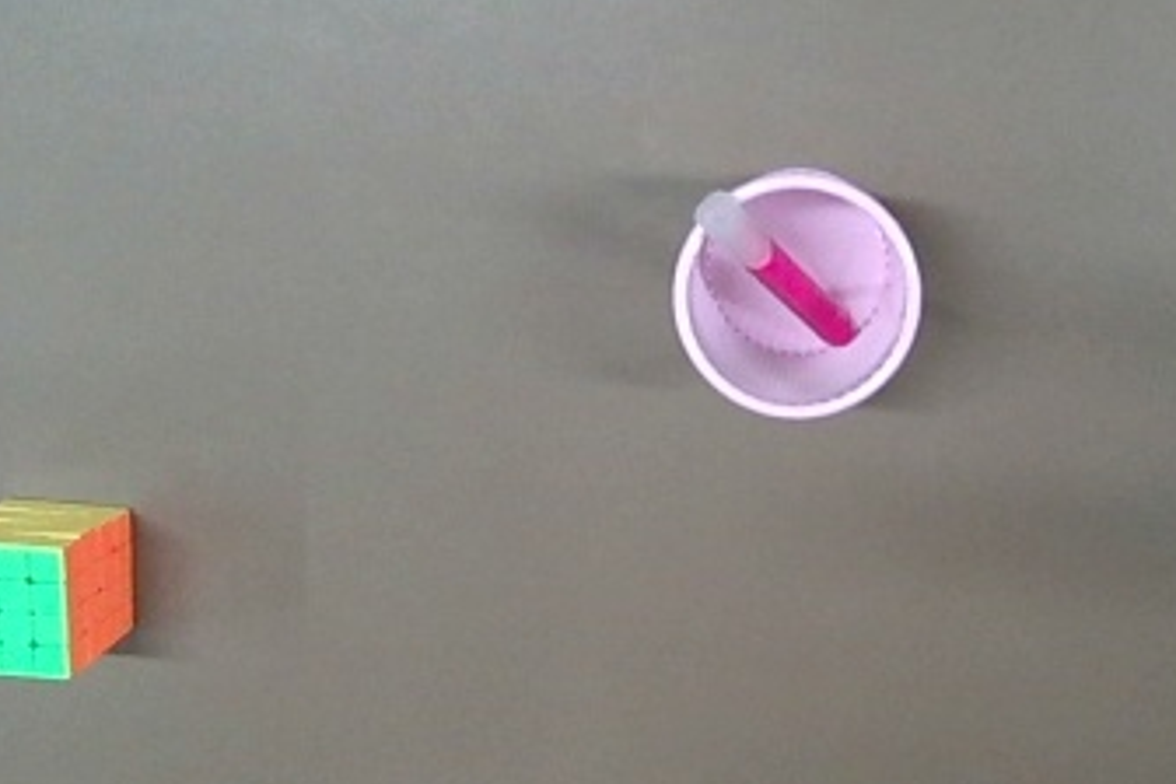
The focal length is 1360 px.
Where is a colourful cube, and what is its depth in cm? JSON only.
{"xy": [26, 579], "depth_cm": 56.5}
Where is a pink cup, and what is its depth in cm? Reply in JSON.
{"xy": [757, 334], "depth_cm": 59.0}
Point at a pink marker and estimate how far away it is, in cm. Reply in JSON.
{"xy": [726, 222], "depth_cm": 48.1}
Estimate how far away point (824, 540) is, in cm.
61.4
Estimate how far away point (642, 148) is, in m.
0.581
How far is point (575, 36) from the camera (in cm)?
57.3
